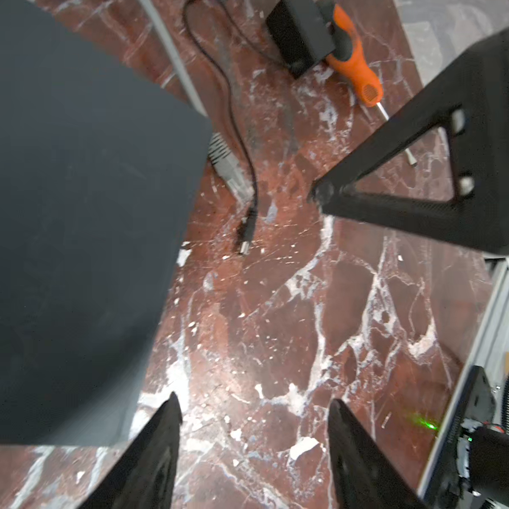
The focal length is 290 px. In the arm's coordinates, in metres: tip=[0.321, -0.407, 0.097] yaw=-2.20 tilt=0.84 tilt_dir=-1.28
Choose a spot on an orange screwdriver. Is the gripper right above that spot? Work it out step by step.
Orange screwdriver: pixel (346, 60)
Going straight down, the gripper lands at: (167, 372)
Offset right in the image ≈ 0.141 m
Offset up in the image ≈ 0.236 m
Image right, in the arm's axes = (cos(yaw), sin(yaw)) = (cos(-2.20), sin(-2.20)) = (-0.589, -0.808)
Image up, in the arm's axes = (-sin(yaw), cos(yaw)) = (0.808, -0.589)
Move = offset right × image right + offset up × image up = 0.141 × (-0.589, -0.808) + 0.236 × (0.808, -0.589) = (0.108, -0.253) m
New position = tip + move = (0.321, -0.407) + (0.108, -0.253) = (0.429, -0.660) m
Distance to move = √(0.108² + (-0.253)²) = 0.275 m
Lined up (within 0.02 m)? 0.275 ≥ 0.02, so no
